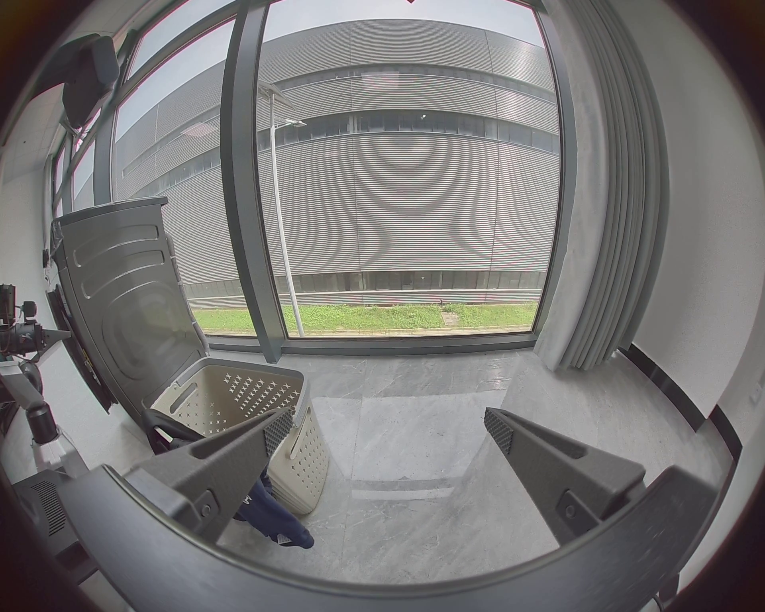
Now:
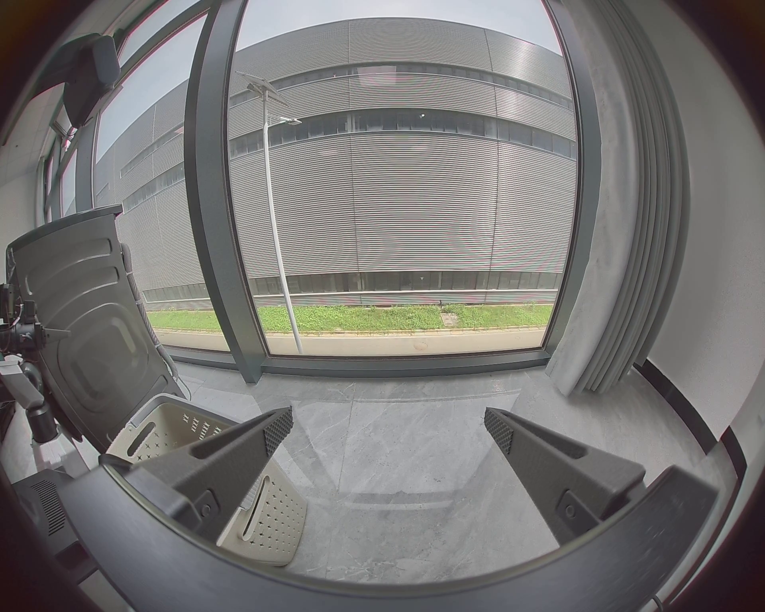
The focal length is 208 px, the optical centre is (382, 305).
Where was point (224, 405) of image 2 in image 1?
hidden
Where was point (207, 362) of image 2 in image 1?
[232, 347]
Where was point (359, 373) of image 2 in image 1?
[370, 352]
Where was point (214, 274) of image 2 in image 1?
[246, 262]
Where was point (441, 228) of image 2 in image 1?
[440, 226]
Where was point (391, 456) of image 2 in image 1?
[400, 416]
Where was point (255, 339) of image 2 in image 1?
[277, 323]
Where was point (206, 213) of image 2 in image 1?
[240, 209]
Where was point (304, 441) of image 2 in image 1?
[323, 406]
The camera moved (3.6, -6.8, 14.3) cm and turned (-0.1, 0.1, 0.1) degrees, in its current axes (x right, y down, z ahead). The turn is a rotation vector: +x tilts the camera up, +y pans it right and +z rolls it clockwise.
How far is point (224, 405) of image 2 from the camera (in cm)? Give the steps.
In image 1: hidden, so can't triangulate
Depth by eye: about 70.9 cm
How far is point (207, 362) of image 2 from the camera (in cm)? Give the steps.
In image 1: (232, 347)
Lens distortion: too large to triangulate
Depth by eye: about 91.3 cm
